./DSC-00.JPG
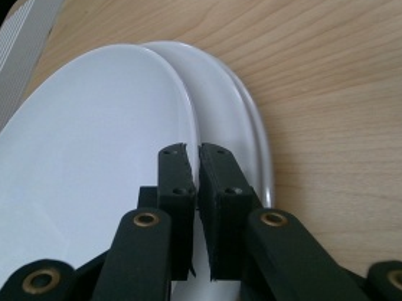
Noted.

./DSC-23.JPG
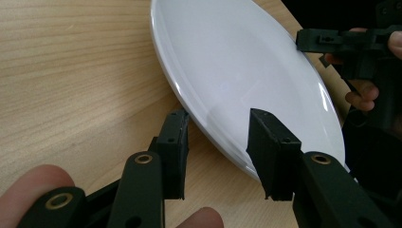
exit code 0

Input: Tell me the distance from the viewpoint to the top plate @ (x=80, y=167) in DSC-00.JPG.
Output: The top plate @ (x=80, y=167) in DSC-00.JPG sits about 18.3 centimeters away.
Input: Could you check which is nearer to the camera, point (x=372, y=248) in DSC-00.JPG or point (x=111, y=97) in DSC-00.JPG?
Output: That would be point (x=372, y=248) in DSC-00.JPG.
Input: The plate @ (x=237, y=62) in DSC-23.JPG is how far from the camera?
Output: 19.4 centimeters from the camera.
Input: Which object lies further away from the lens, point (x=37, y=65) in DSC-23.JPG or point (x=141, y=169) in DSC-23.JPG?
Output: Point (x=37, y=65) in DSC-23.JPG, it's more distant.
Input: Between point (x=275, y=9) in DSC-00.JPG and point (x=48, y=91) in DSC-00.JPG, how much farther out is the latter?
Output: 3.8 centimeters.
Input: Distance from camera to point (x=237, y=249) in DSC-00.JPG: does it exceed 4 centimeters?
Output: yes
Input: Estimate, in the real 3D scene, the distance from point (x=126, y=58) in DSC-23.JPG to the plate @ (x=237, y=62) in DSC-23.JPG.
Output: That's roughly 10.1 centimeters.
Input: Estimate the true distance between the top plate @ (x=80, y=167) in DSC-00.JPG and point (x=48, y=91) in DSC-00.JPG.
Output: It's about 6.4 centimeters.
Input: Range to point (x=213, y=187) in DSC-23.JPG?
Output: Somewhere near 13.5 centimeters.
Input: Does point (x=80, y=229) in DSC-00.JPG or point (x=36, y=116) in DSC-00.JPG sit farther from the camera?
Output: Point (x=36, y=116) in DSC-00.JPG is deeper.
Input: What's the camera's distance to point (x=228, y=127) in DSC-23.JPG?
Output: 13.0 centimeters.
